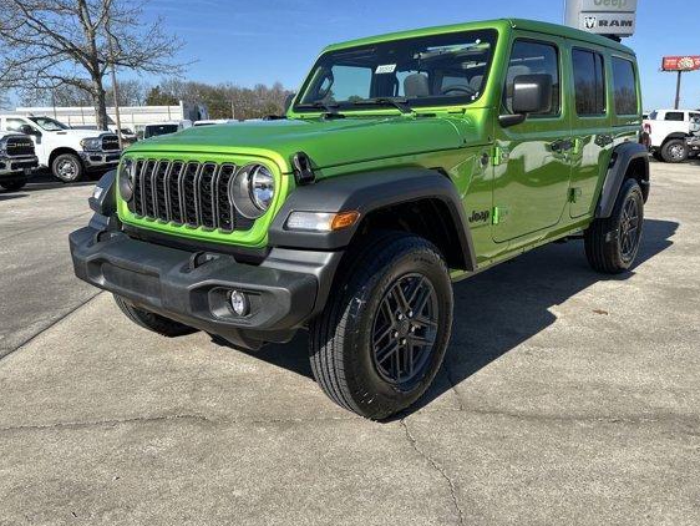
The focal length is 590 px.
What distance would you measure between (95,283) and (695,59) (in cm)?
5458

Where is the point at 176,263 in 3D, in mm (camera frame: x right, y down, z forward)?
(-785, 2, 2665)

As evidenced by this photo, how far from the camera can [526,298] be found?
4.71m

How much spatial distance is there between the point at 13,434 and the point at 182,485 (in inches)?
39.9

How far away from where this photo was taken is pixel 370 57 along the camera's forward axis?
4.04 meters

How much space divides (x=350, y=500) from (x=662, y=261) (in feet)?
16.3

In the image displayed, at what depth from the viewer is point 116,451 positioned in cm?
263

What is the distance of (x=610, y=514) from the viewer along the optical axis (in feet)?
7.04

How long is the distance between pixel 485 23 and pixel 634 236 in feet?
9.64

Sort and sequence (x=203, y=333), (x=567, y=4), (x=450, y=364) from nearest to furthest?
(x=450, y=364) → (x=203, y=333) → (x=567, y=4)

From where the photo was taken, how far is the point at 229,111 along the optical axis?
7573cm

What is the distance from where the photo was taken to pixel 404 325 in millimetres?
2855

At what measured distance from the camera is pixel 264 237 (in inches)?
98.3

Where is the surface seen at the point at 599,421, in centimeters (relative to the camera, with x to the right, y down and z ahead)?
(119, 76, 279)

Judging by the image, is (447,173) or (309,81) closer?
(447,173)

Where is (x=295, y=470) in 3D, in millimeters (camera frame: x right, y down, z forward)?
(-225, 862, 2460)

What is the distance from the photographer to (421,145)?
9.68 ft

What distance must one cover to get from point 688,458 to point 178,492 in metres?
2.11

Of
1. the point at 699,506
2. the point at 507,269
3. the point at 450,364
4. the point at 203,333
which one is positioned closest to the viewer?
the point at 699,506

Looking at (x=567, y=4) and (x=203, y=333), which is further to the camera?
(x=567, y=4)

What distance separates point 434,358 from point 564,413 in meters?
0.69

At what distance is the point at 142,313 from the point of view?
379 cm

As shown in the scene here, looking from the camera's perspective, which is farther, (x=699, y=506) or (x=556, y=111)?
(x=556, y=111)
